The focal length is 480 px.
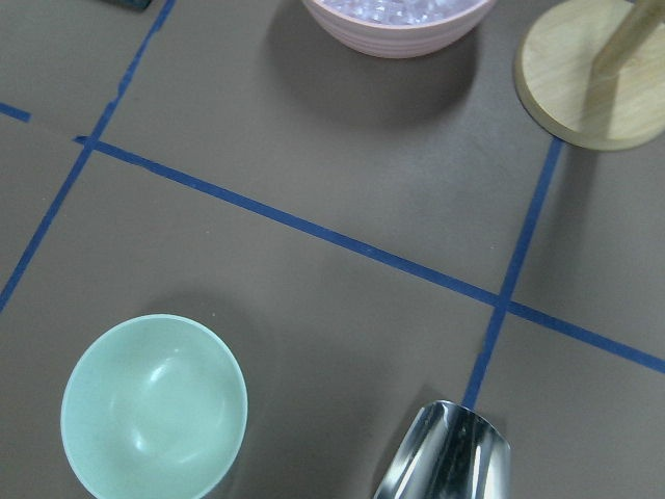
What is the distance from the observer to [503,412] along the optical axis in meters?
0.38

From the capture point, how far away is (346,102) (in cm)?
44.9

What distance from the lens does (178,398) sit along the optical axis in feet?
1.30

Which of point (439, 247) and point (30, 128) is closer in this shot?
point (439, 247)

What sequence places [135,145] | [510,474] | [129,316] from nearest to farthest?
[510,474], [129,316], [135,145]

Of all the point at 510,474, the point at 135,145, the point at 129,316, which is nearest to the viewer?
the point at 510,474

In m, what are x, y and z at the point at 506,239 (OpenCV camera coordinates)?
(0.147, -0.007, 0.410)

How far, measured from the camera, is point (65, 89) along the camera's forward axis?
1.543ft

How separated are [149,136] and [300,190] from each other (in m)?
0.16

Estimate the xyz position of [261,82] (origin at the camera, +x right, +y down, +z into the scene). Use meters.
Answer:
(-0.069, -0.158, 0.460)

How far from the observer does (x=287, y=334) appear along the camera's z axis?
0.40 m

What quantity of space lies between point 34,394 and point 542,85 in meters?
0.52

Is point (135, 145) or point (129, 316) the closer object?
point (129, 316)

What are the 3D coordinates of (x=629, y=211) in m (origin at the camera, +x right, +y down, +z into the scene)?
(0.252, -0.031, 0.409)

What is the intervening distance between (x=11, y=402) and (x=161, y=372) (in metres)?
0.13

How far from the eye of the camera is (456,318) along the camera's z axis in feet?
1.30

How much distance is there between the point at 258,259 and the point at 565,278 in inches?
10.24

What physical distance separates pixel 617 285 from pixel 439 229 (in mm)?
152

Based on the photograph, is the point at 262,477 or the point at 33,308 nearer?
the point at 262,477

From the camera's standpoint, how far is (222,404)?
15.38 inches

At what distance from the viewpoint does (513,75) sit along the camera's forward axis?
0.45 m

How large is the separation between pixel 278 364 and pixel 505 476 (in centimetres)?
19.4

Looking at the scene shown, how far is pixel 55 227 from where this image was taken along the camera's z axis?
0.44 metres
